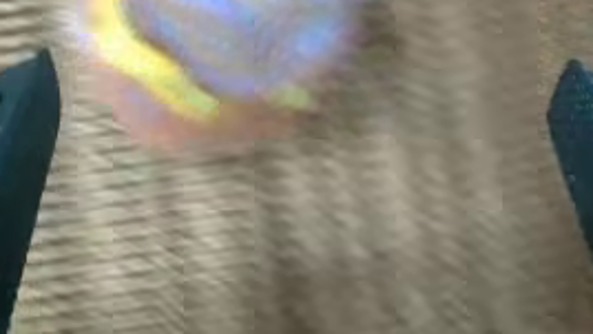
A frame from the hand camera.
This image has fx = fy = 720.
As far as I can tell, the spot at (583, 301) is 22.7 cm from the camera.
Seen from the camera, the spot at (231, 326) lies at a depth of 21.3 cm.
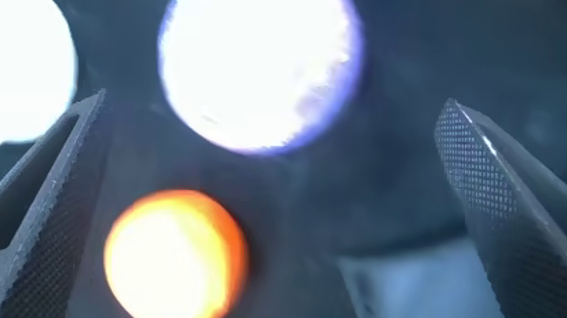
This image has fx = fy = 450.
As far as I can tell, the orange tangerine at (175, 260) is 22.6 cm from the camera.
Seen from the camera, the spot at (402, 198) lies at a depth of 24.9 cm.
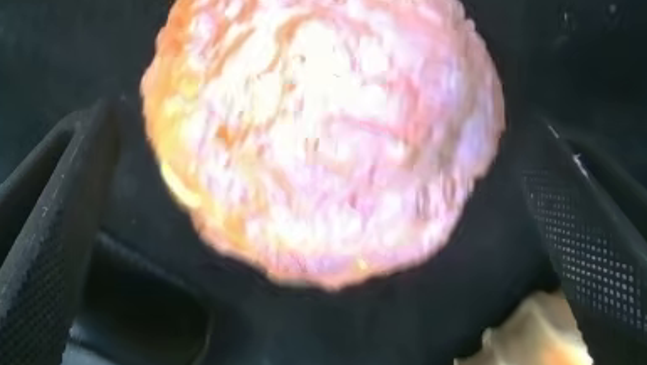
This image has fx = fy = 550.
As far as I can tell, the round bread bun at (321, 103) is 8.6 cm from the camera.
Seen from the camera, the spot at (456, 140) lies at a depth of 9.3 cm.
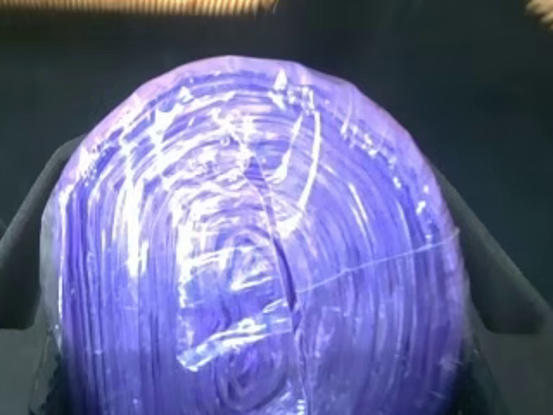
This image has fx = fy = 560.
As far as I can tell, the purple wrapped ball at (253, 275) is 8.2 cm from the camera.
Seen from the camera, the spot at (529, 248) lies at a depth of 22.9 cm.
